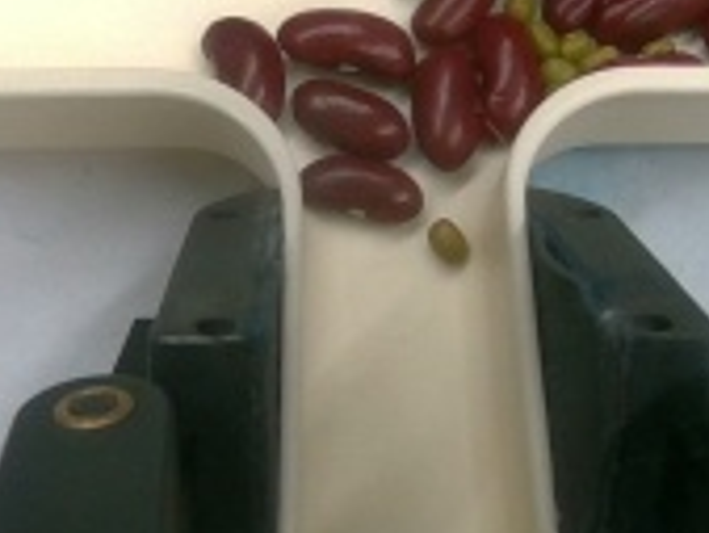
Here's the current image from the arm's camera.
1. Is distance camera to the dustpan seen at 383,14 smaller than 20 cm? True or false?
True.
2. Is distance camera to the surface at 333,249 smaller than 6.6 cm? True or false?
False.
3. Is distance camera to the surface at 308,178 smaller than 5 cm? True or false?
False.
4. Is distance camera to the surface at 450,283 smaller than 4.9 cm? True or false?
False.
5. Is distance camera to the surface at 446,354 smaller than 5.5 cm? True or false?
False.
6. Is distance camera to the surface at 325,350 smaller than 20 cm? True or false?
True.
